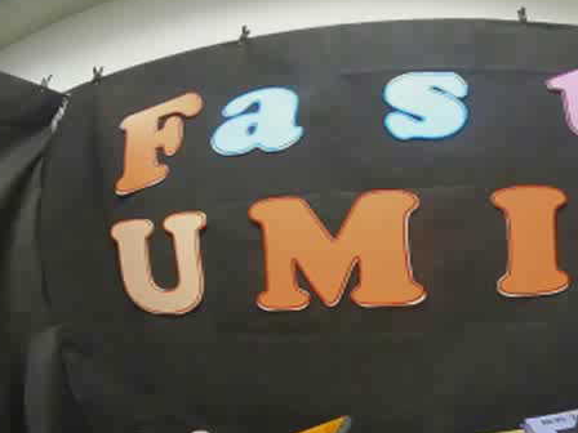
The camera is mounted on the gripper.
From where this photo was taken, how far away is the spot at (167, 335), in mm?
931 millimetres
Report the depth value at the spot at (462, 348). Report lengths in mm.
747 millimetres
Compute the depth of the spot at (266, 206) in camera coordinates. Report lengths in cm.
89.9 centimetres
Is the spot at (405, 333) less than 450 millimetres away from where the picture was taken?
nope
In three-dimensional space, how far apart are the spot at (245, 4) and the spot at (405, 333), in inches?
56.7 inches
